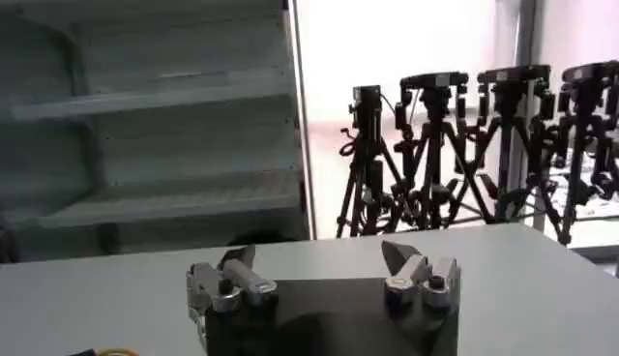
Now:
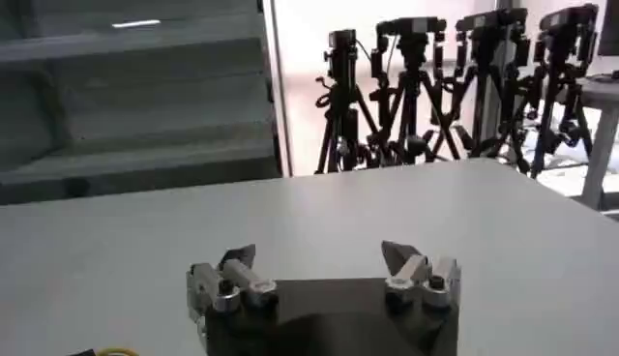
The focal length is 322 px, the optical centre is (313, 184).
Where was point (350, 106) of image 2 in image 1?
[375, 158]
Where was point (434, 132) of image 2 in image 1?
[459, 180]
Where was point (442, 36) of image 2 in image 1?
[464, 88]
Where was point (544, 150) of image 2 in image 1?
[575, 201]
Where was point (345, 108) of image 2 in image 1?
[370, 160]
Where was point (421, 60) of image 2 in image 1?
[444, 112]
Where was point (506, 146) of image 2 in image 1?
[534, 197]
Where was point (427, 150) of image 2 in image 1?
[451, 198]
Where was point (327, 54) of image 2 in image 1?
[352, 107]
